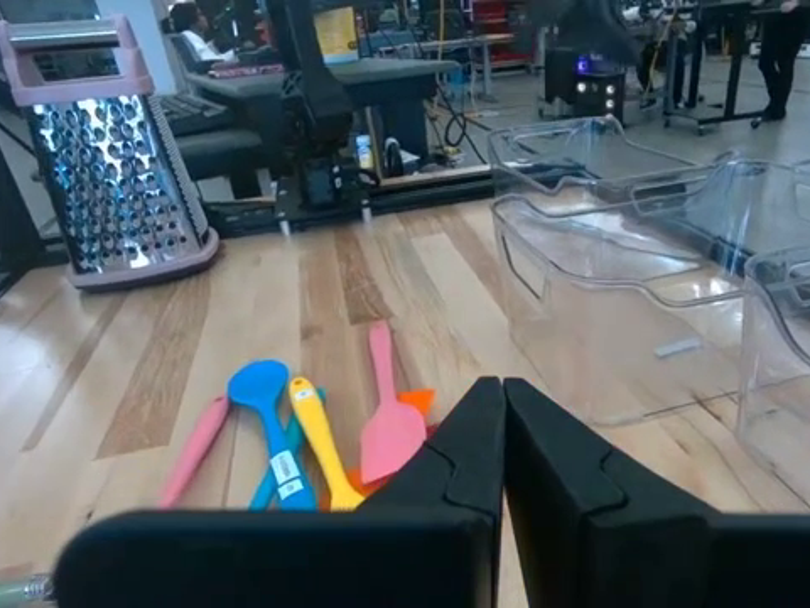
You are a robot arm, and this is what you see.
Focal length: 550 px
Operator: Would taping a card over the right half of the image leave the handle located at (208,424) mostly uncovered?
1: yes
2: no
Robot: 1
Operator: To push the pink plastic spatula located at (392,436) away from the handle located at (208,424), which side of the pink plastic spatula located at (392,436) does my hand go on, left or right, from the camera's view?
1: right
2: left
Robot: 2
